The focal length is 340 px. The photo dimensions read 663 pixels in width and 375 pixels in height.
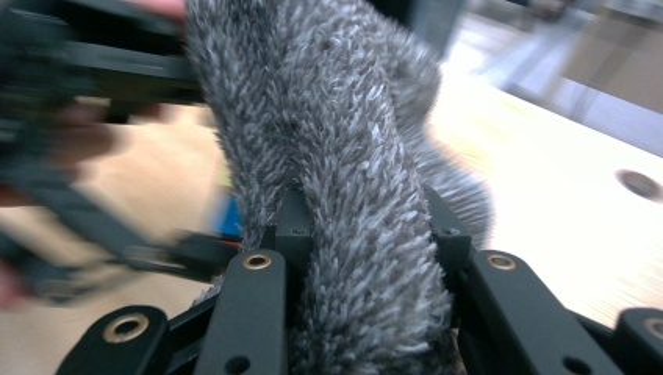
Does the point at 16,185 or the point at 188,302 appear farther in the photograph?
the point at 188,302

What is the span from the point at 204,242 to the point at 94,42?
84 mm

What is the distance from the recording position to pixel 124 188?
0.287m

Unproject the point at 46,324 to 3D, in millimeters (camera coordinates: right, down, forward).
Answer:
(-173, 84, 206)

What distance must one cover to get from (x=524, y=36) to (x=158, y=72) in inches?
121.07

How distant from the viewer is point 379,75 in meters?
0.088

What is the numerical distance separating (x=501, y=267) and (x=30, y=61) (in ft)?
0.465

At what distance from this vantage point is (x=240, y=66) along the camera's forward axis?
9.7cm

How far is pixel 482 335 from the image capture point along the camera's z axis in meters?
0.066

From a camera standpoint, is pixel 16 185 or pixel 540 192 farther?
pixel 540 192

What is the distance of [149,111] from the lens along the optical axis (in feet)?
0.467

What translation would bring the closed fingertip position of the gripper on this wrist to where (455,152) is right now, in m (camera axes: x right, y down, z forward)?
(0.130, -0.045, 0.264)

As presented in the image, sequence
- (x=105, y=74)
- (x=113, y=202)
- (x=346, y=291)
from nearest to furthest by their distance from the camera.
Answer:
1. (x=346, y=291)
2. (x=105, y=74)
3. (x=113, y=202)

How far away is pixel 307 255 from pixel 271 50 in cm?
5.6

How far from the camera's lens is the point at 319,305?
7.0 cm

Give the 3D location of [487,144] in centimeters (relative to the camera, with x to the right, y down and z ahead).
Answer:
(18.2, -5.0, 39.4)

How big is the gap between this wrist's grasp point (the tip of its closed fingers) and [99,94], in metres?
0.099

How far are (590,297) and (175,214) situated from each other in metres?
0.333

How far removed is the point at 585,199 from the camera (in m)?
0.344

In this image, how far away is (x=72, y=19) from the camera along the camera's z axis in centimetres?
11.5

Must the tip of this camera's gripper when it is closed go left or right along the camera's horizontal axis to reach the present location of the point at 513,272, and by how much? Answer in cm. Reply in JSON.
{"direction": "right", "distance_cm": 2.8}

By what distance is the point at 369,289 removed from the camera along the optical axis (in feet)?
0.223

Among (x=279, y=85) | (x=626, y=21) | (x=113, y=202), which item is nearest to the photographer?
(x=279, y=85)

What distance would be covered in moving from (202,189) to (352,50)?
0.240 metres

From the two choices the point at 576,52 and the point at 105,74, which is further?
the point at 576,52

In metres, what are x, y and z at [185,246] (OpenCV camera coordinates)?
(-0.050, 0.020, 0.116)

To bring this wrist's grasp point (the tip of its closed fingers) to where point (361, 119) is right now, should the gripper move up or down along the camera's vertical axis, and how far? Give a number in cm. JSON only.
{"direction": "up", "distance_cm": 2.3}
